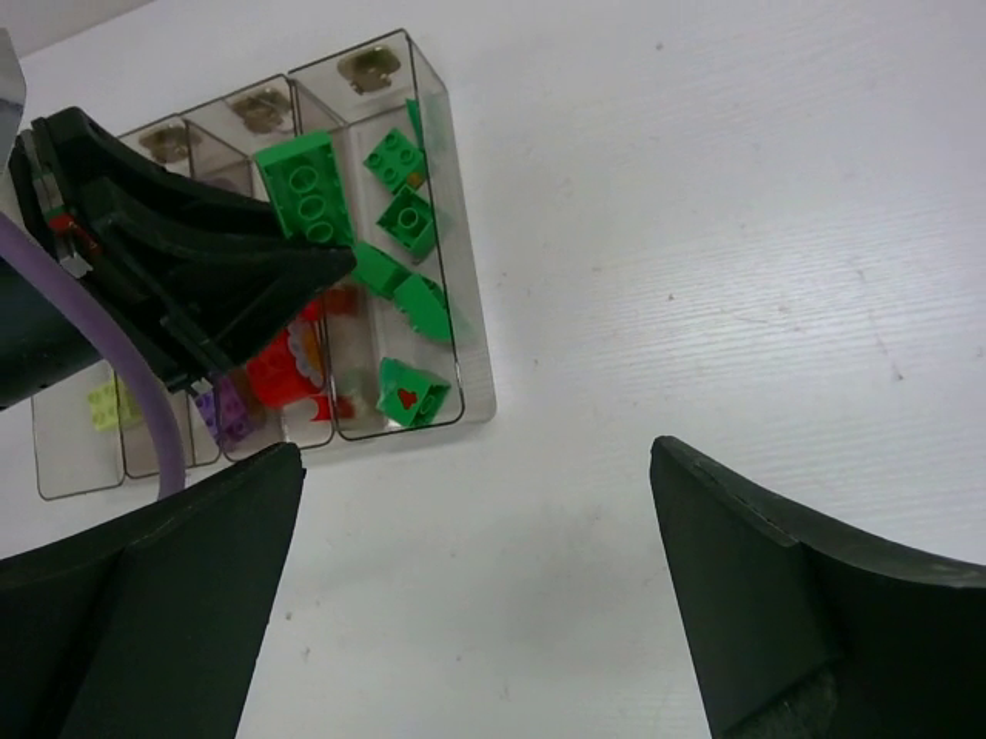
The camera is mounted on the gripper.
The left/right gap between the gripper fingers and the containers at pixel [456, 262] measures 0.7 in left.
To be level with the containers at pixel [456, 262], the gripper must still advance 8.1 in.
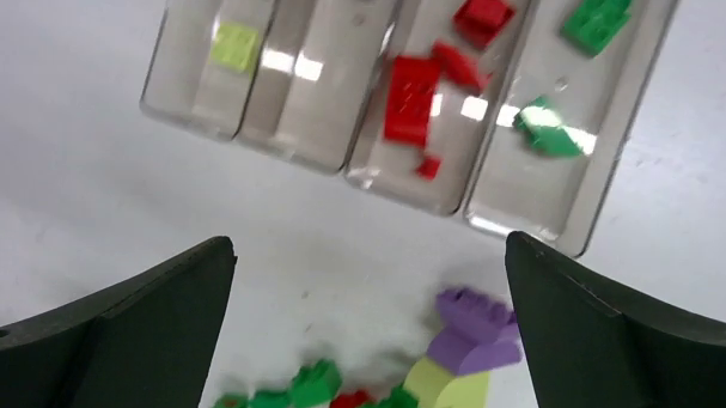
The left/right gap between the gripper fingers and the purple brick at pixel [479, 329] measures 2.6 in right.
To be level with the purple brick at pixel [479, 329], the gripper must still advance 1.7 in.
